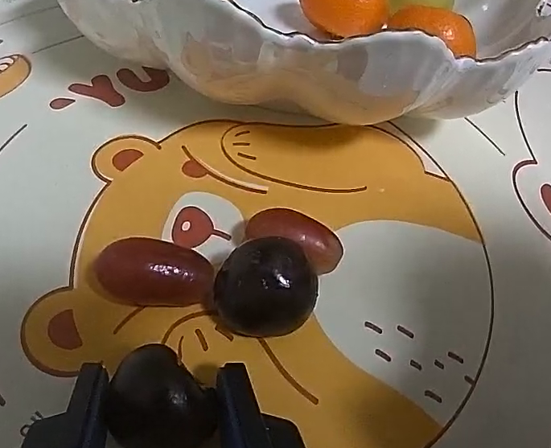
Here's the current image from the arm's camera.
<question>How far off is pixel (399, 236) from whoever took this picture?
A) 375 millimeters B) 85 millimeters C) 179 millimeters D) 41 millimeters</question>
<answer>C</answer>
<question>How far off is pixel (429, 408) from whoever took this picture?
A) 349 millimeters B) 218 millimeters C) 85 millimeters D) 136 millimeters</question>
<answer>D</answer>
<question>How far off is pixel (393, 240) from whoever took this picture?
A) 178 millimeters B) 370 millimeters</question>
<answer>A</answer>
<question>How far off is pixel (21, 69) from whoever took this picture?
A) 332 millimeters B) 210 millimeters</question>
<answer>B</answer>
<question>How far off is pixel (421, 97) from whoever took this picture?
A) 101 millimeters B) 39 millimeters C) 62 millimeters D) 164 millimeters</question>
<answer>D</answer>
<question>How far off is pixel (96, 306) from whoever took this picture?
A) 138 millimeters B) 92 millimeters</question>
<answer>A</answer>
